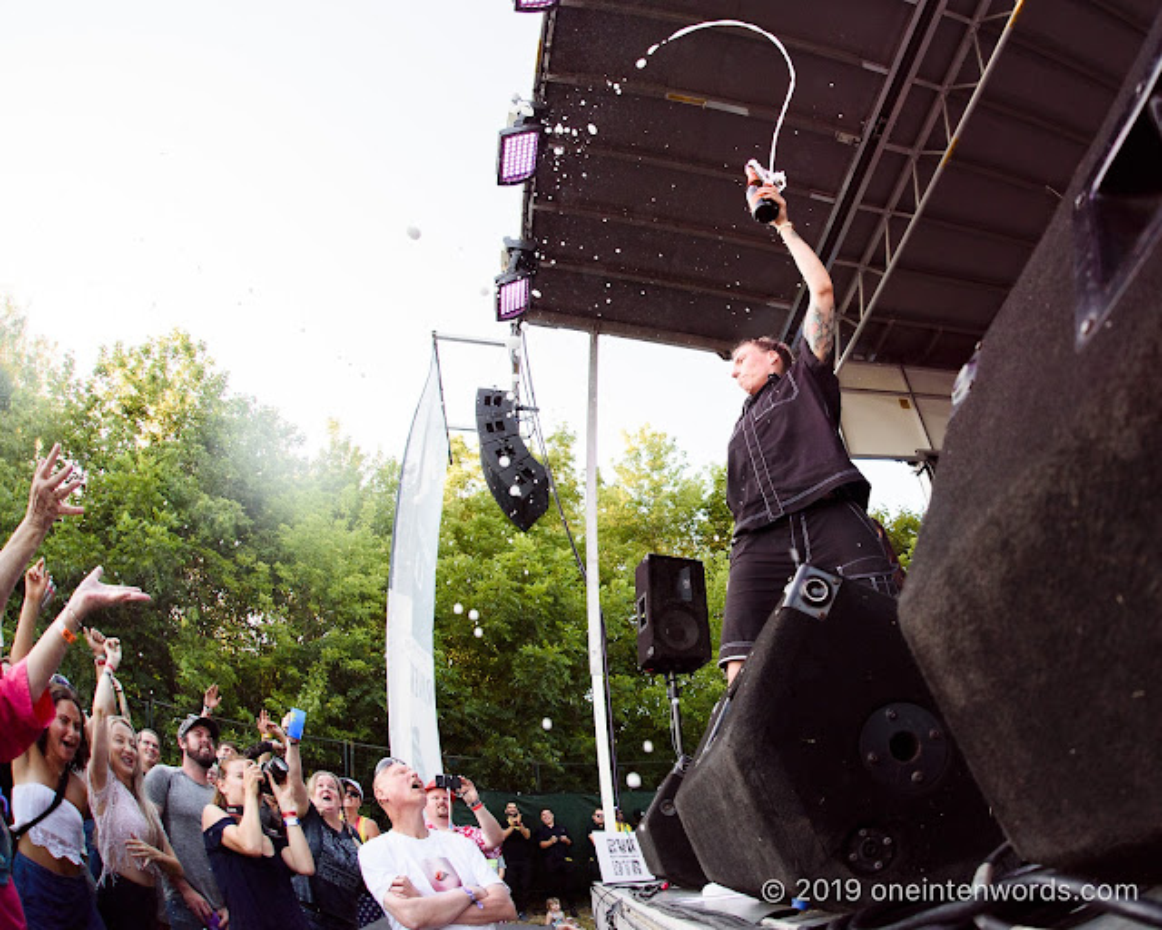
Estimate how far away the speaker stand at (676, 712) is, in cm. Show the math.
Endpoints: (670, 672), (679, 761)
True size ≈ 39.4 cm
Size in pixels = √((679 − 670)² + (761 − 672)²) = 89 px
Focal length ≈ 860 px
Depth = focal length × true size / size in pixels = 860 × 39.4 / 89 = 380.7 cm
